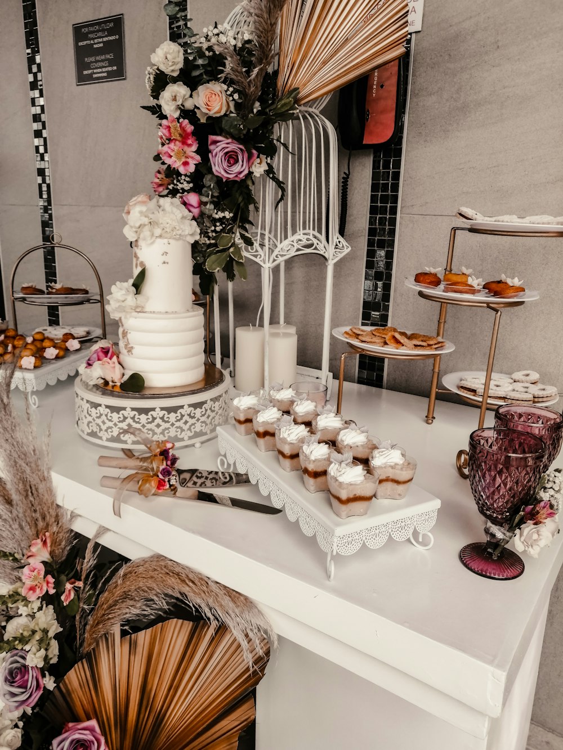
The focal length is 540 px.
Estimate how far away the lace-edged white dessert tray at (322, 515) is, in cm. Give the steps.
Opposite edges: (217, 445), (437, 517)
Real size ≈ 32.9 cm
Apparent size = √((437 − 217)² + (517 − 445)²) = 231 px
Distance from the camera = focal length × real size / apparent size = 540 × 32.9 / 231 = 76.9 cm
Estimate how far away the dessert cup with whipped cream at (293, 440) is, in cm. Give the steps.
Opposite edges: (291, 418), (280, 466)
Real size ≈ 7.9 cm
Apparent size = √((291 − 280)² + (466 − 418)²) = 49 px
Distance from the camera = focal length × real size / apparent size = 540 × 7.9 / 49 = 87.1 cm
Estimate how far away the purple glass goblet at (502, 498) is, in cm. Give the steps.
Opposite edges: (510, 429), (484, 577)
Real size ≈ 21.3 cm
Apparent size = √((510 − 484)² + (577 − 429)²) = 150 px
Distance from the camera = focal length × real size / apparent size = 540 × 21.3 / 150 = 76.7 cm
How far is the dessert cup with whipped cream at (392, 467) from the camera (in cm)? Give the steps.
Opposite edges: (389, 442), (389, 499)
Real size ≈ 8.1 cm
Apparent size = 499 − 442 = 57 px
Distance from the camera = focal length × real size / apparent size = 540 × 8.1 / 57 = 76.7 cm
